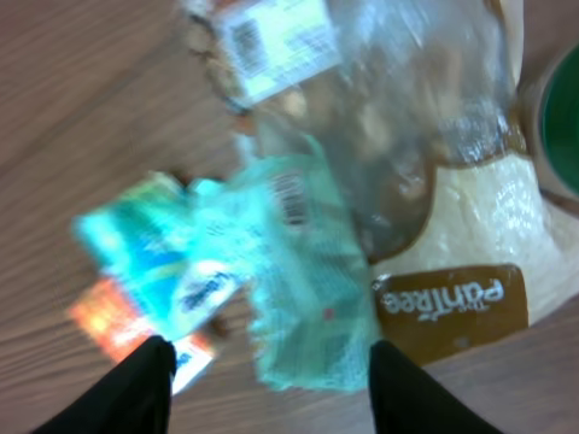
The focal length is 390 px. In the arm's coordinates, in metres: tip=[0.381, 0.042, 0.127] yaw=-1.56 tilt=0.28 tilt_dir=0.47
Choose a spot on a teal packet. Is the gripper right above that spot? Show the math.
Teal packet: at (274, 224)
Spot straight below the gripper: (304, 258)
Offset right in the picture ≈ -0.014 m
Offset up in the picture ≈ 0.014 m
Picture right, in the arm's axes = (cos(yaw), sin(yaw)) = (cos(-1.56), sin(-1.56)) = (0.011, -1.000)
Picture up, in the arm's axes = (-sin(yaw), cos(yaw)) = (1.000, 0.011)
Move = offset right × picture right + offset up × picture up = -0.014 × (0.011, -1.000) + 0.014 × (1.000, 0.011) = (0.014, 0.014) m
New position = tip + move = (0.381, 0.042) + (0.014, 0.014) = (0.395, 0.056) m
Length of the move = √(0.014² + 0.014²) = 0.01980 m
Lined up (within 0.02 m)? 0.01980 < 0.02, so yes
